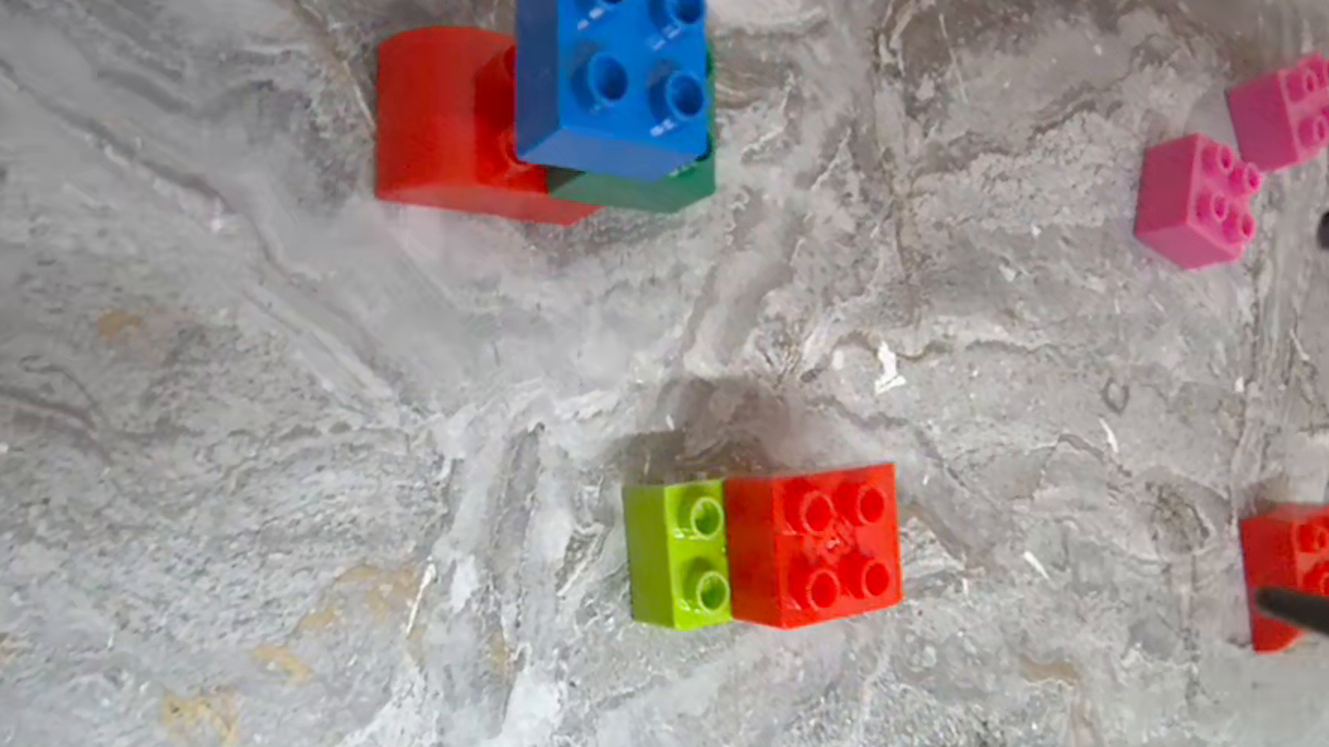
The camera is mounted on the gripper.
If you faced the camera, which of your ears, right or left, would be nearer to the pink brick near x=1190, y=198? left
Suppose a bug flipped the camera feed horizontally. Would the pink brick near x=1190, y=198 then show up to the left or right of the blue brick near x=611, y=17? left
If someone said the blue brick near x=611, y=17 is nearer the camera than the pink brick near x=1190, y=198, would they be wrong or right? right
